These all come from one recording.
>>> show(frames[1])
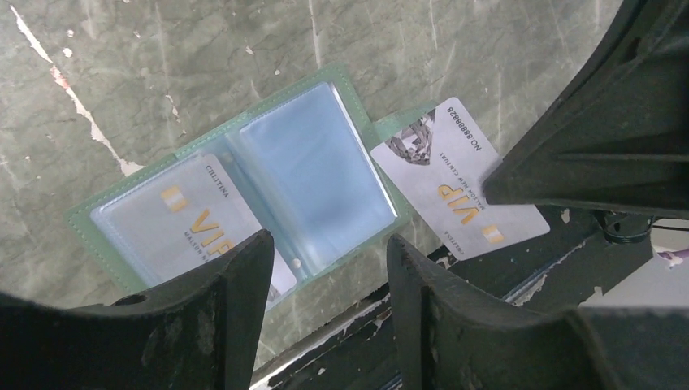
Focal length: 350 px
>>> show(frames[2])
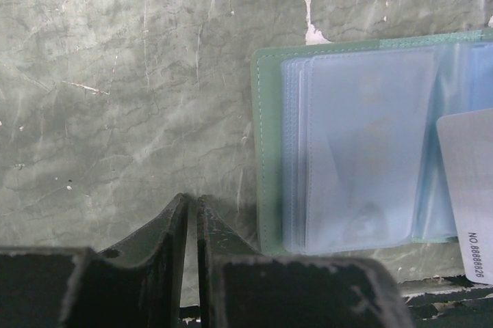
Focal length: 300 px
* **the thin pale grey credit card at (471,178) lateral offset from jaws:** right 126 mm
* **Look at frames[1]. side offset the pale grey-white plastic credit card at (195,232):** left 68 mm
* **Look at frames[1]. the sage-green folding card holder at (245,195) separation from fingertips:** 60 mm
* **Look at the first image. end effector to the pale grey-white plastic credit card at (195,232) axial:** 15 mm
